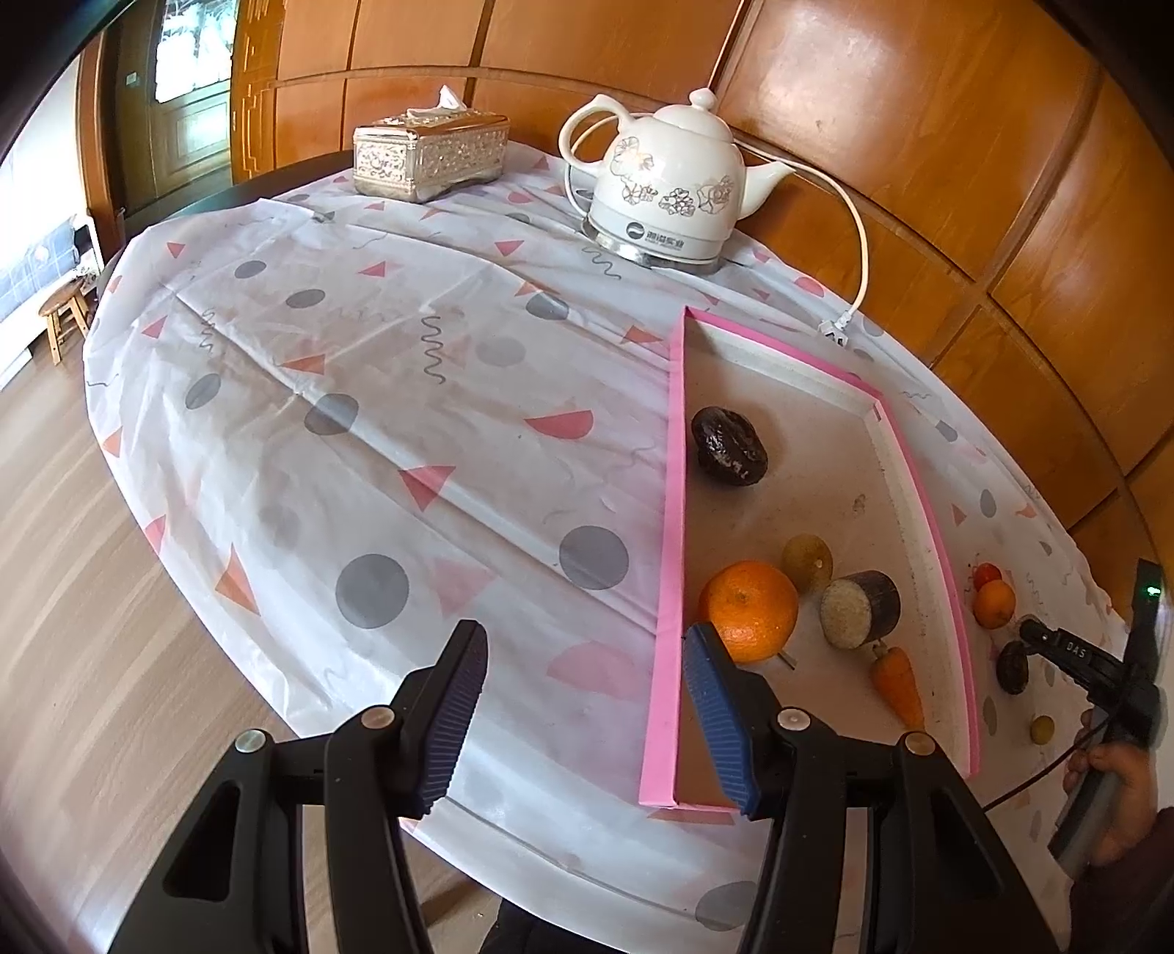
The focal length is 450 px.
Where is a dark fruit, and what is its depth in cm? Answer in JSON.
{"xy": [728, 446], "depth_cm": 20.9}
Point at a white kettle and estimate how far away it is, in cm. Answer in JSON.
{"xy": [668, 191], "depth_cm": 32.5}
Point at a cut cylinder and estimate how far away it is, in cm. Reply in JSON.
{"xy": [859, 610], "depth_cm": 17.3}
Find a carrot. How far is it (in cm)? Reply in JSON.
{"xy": [899, 683], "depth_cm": 16.9}
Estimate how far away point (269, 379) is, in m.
0.205
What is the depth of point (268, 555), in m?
0.161
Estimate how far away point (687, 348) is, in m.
0.300
